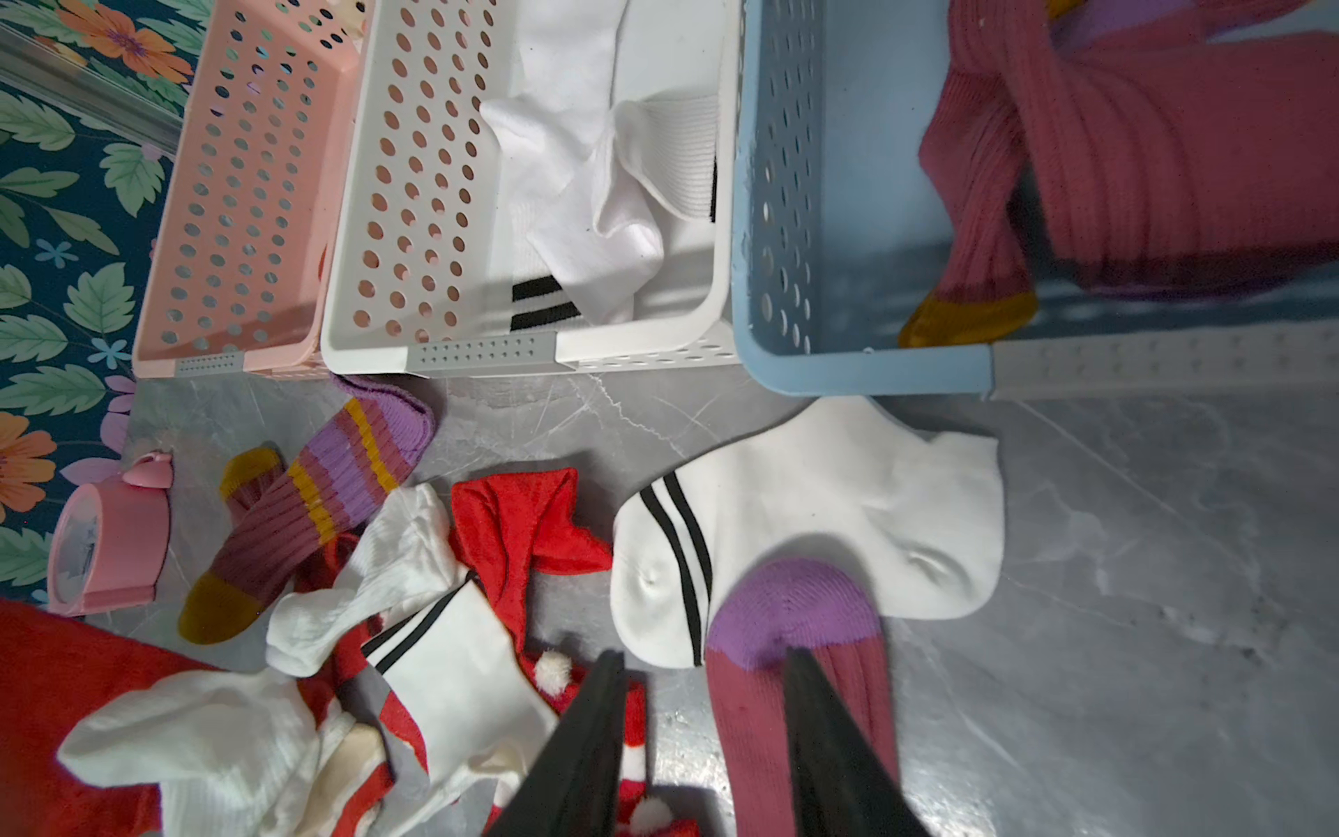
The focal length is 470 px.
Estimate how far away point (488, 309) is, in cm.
29.9
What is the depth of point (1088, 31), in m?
0.15
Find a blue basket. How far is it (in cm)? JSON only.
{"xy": [844, 231], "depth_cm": 21.3}
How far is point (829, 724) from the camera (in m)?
0.07
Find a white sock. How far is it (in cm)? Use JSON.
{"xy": [839, 489], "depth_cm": 19.8}
